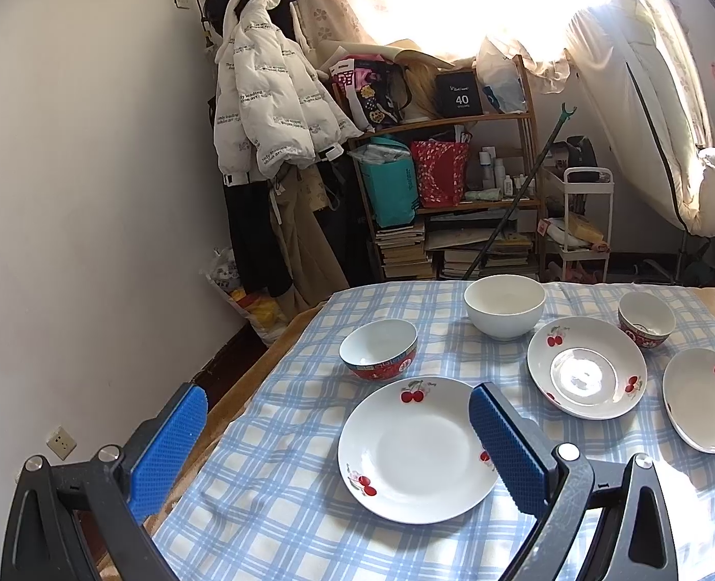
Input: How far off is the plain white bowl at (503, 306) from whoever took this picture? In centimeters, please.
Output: The depth is 50.7 cm.
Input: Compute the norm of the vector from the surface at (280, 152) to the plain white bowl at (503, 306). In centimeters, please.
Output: It comes to 64.9 cm.
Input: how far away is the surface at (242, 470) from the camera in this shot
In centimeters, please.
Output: I'd say 34.1 cm.
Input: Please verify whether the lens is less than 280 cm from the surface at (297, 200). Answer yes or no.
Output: yes
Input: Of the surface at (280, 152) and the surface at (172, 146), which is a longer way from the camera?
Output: The surface at (172, 146) is the more distant one.
